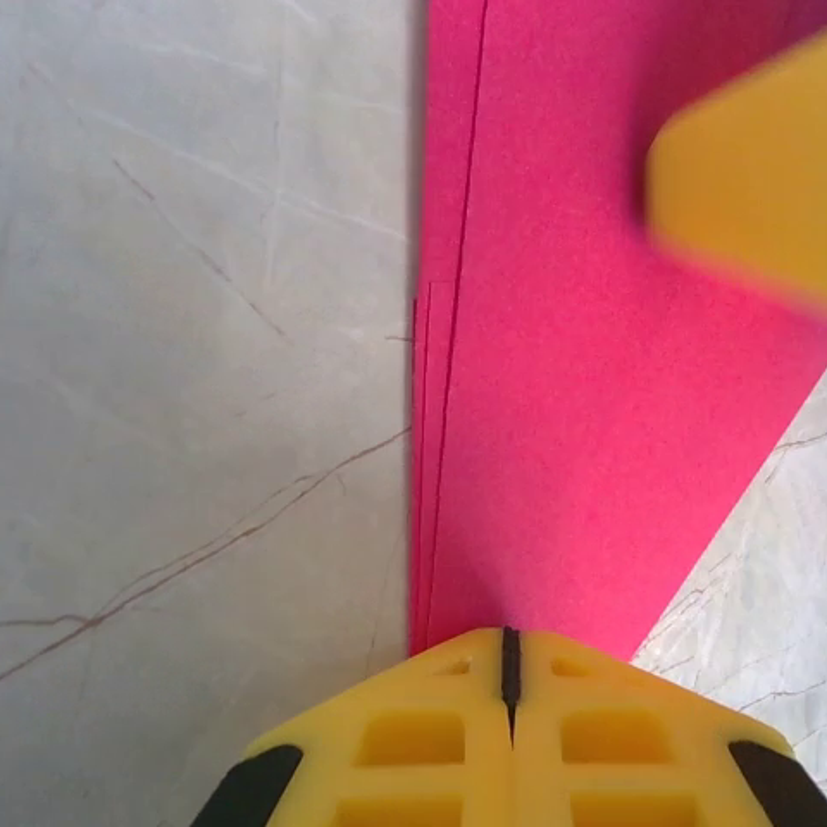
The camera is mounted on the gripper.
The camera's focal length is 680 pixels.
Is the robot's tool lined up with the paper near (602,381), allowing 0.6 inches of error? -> No
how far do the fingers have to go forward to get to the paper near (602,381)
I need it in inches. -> 0.8 inches
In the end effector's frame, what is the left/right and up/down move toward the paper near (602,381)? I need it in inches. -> 0.5 inches to the right, 1.4 inches up
